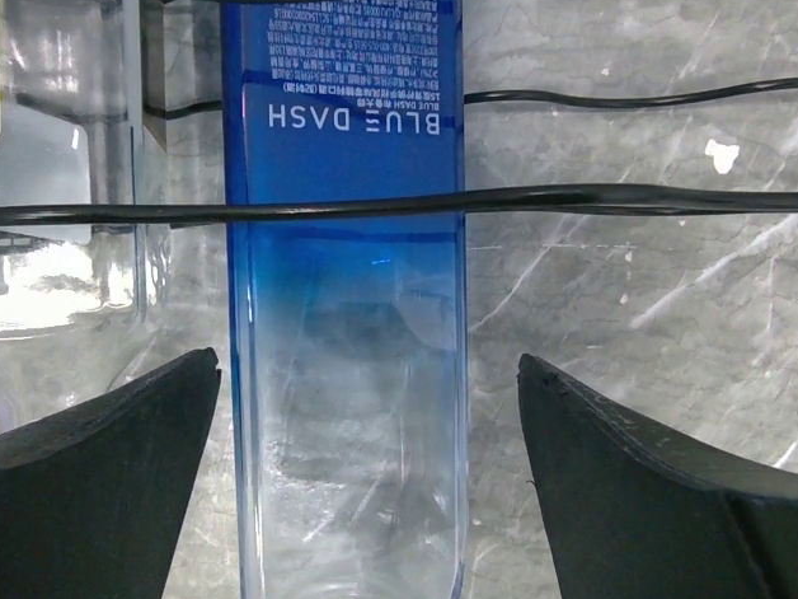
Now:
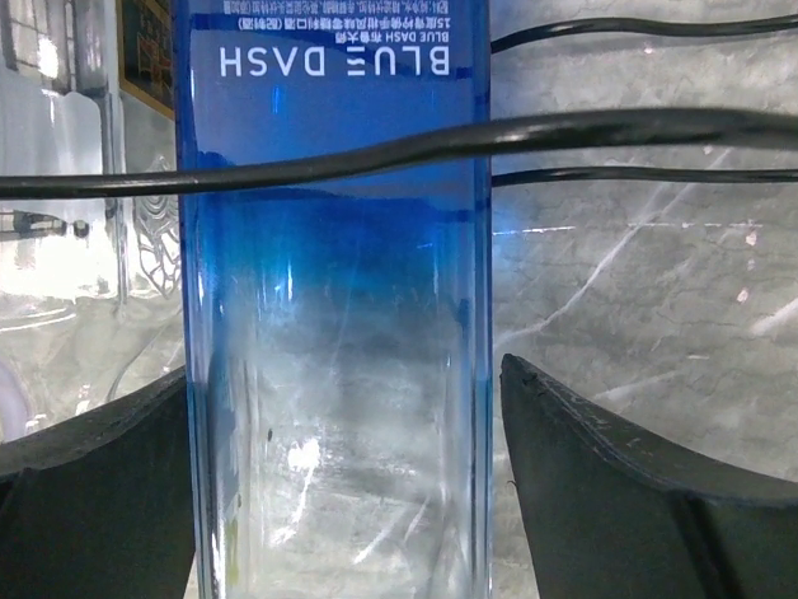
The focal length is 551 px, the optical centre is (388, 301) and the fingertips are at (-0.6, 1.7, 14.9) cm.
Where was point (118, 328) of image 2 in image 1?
[118, 337]
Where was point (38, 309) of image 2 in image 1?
[48, 320]
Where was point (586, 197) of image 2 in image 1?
[510, 223]
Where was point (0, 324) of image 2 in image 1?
[8, 334]
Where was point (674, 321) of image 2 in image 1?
[576, 319]
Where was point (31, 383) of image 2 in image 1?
[23, 388]
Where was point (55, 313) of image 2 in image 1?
[64, 322]
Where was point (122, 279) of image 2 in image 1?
[139, 290]
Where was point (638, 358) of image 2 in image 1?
[551, 349]
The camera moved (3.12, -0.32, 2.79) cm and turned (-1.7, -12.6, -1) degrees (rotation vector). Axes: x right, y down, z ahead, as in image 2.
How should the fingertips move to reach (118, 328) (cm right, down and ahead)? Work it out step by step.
In image 1: (118, 337)
Lens distortion: small
Corrected for the turn = (118, 337) rotated by (1.7, 12.6, 1) degrees = (256, 315)
Parallax in x = 256 - 118 = 138 px
Pixels from centre = 256 - 388 = -132 px
Depth = (focal length × move right - pixels from centre × move ahead) / parallax = (551 × 3.12 - (-132) × 2.79) / 138 = (1719.12 - (-368.28)) / 138 = 2087.4 / 138 = 15.1 cm
Right of the camera = (x - centre x) × depth / focal length = (118 - 388) × 15.1 / 551 = -7.4 cm
Down from the camera = (y - centre y) × depth / focal length = (328 - 301) × 15.1 / 551 = 0.7 cm
From the fingertips = (right, down, depth) - fingertips = (-7.4, 0.7, 15.1) - (-0.6, 1.7, 14.9) = (-6.8, -1.0, 0.2) cm
Would the fingertips close on that exact spot? no
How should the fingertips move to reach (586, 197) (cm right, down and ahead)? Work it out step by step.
In image 1: (510, 223)
Lens distortion: small
Corrected for the turn = (510, 223) rotated by (1.7, 12.6, 1) degrees = (649, 203)
Parallax in x = 649 - 586 = 63 px
Pixels from centre = 649 - 388 = 261 px
Depth = (focal length × move right - pixels from centre × move ahead) / parallax = (551 × 3.12 - 261 × 2.79) / 63 = (1719.12 - 728.19) / 63 = 990.93 / 63 = 15.7 cm
Right of the camera = (x - centre x) × depth / focal length = (586 - 388) × 15.7 / 551 = 5.6 cm
Down from the camera = (y - centre y) × depth / focal length = (197 - 301) × 15.7 / 551 = -3.0 cm
From the fingertips = (right, down, depth) - fingertips = (5.6, -3.0, 15.7) - (-0.6, 1.7, 14.9) = (6.2, -4.7, 0.8) cm
Would the fingertips close on that exact spot? no
